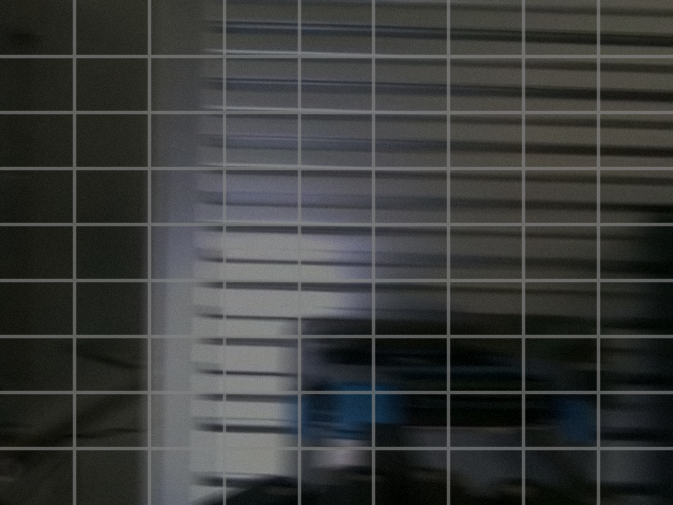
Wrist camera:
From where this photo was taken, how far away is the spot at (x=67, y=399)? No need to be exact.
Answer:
1198 mm
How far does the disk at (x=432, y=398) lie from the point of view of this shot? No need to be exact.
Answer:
202 mm
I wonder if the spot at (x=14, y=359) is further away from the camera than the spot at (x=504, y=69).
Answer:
Yes
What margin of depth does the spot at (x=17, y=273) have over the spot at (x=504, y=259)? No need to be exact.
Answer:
854 mm
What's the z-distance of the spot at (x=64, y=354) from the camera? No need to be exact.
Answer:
1200 mm
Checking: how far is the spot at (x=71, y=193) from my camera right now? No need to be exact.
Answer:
1217 mm
